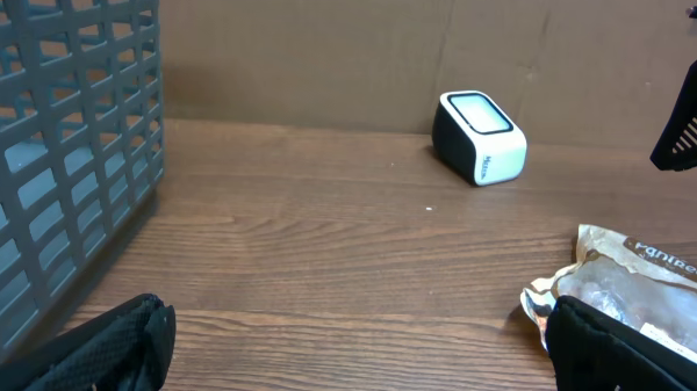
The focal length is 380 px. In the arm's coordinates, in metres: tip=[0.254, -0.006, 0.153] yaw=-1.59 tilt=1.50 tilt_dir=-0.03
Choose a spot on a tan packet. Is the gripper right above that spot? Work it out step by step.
Tan packet: at (654, 291)
Going straight down, the gripper lands: below the image
Gap right in the image ≈ 0.270 m
Gap up in the image ≈ 0.157 m
Image right, in the arm's axes = (cos(yaw), sin(yaw)) = (cos(-1.59), sin(-1.59)) = (-0.019, -1.000)
Image up, in the arm's axes = (-sin(yaw), cos(yaw)) = (1.000, -0.019)
Move = gap right × image right + gap up × image up = 0.270 × (-0.019, -1.000) + 0.157 × (1.000, -0.019) = (0.152, -0.273) m
Goal = tip + move = (0.254, -0.006) + (0.152, -0.273) = (0.406, -0.279) m
Length of the move = √(0.152² + (-0.273)²) = 0.312 m
Lined up (within 0.02 m)? 0.312 ≥ 0.02, so no
